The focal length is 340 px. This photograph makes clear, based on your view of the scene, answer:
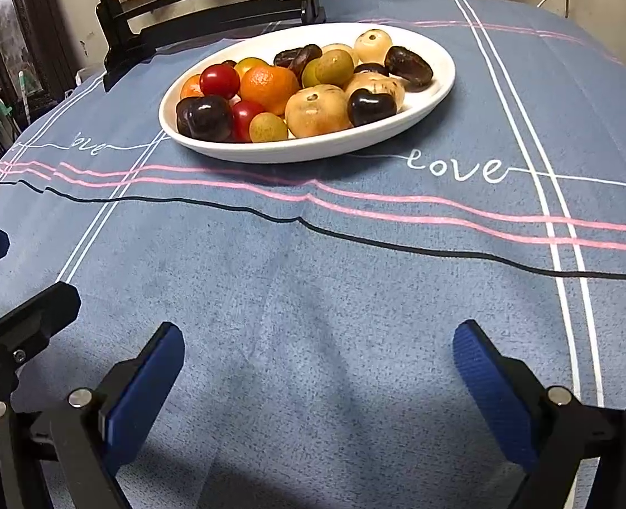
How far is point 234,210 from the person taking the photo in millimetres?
208

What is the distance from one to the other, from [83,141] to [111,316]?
10.56 inches

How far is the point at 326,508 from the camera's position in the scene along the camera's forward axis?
10.1 centimetres

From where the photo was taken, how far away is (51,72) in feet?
3.40

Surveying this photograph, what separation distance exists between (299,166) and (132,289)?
13.3cm

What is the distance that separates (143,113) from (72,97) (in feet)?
0.95

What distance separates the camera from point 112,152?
0.29 metres

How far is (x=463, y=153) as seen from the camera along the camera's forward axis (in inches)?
8.00

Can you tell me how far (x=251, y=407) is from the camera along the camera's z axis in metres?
0.13

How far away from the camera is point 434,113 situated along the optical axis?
235 mm

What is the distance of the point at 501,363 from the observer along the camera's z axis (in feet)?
0.28

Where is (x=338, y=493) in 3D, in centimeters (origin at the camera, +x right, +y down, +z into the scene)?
(0.9, 8.9, 10.4)

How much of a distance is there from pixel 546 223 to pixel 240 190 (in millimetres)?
188

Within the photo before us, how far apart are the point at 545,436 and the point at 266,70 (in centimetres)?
26.7

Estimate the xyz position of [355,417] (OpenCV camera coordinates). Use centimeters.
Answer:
(1.6, 6.4, 12.3)

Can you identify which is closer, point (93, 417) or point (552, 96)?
point (93, 417)

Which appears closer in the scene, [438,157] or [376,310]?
[376,310]

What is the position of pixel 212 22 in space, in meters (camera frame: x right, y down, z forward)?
(-0.154, -0.345, 0.414)

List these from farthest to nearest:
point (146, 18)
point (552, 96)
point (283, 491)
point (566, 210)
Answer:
point (146, 18) > point (552, 96) > point (566, 210) > point (283, 491)

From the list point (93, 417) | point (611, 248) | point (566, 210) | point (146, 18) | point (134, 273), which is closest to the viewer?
point (93, 417)

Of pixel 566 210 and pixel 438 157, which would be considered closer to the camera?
pixel 566 210

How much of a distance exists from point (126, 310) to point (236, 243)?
0.251 feet

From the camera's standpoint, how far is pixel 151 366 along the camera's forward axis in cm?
8.9
